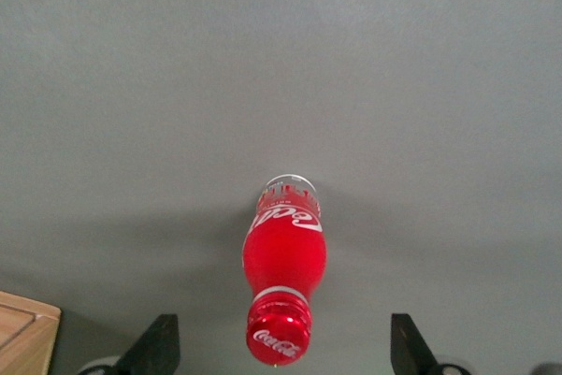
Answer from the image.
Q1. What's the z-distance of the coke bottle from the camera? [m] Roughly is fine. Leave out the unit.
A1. 0.19

